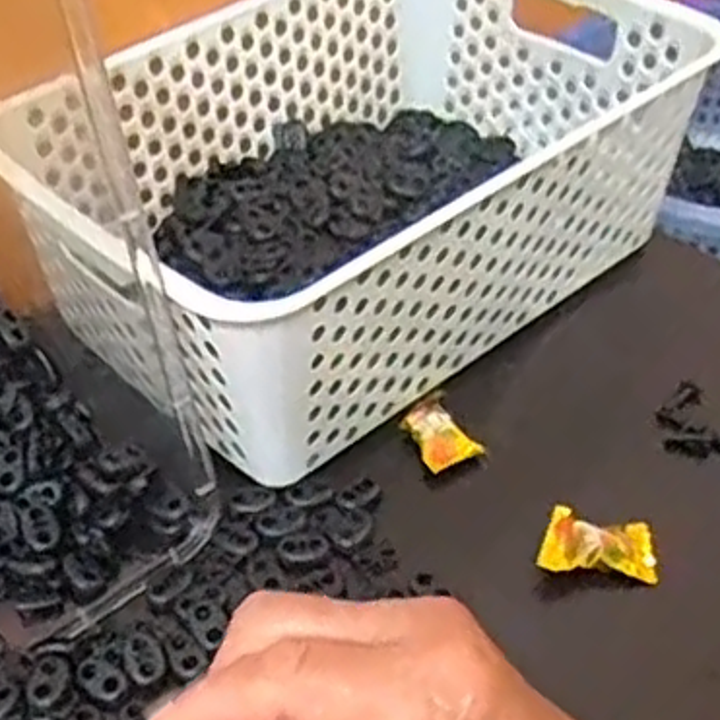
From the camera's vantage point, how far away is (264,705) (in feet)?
0.812

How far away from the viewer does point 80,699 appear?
1.244 feet

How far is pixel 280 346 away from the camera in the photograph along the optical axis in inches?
15.67

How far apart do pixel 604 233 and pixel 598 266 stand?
20 millimetres

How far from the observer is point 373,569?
17.00 inches

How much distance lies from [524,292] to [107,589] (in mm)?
236

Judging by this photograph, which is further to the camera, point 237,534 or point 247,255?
point 247,255

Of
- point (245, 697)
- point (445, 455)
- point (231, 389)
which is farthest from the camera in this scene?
point (445, 455)

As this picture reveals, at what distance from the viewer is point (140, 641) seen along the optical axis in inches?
15.61

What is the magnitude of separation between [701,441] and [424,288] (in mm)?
144

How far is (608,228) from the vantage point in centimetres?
53.9

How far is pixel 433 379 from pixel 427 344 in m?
0.023

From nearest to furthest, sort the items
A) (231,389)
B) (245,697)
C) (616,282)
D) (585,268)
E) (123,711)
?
(245,697) < (123,711) < (231,389) < (585,268) < (616,282)

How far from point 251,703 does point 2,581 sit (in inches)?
7.91

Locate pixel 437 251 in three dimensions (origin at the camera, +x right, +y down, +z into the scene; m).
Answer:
(0.030, -0.043, 0.436)

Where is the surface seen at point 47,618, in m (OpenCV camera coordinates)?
(-0.121, 0.100, 0.408)

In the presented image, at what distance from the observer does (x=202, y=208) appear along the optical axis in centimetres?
54.7

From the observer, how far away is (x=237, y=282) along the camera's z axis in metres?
0.493

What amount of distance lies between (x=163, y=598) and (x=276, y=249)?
6.77 inches

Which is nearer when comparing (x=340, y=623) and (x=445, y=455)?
(x=340, y=623)

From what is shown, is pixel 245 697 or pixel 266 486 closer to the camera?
pixel 245 697

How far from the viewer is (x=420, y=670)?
0.793 ft

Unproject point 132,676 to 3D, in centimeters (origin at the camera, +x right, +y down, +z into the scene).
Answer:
(-8.4, 11.6, 38.7)
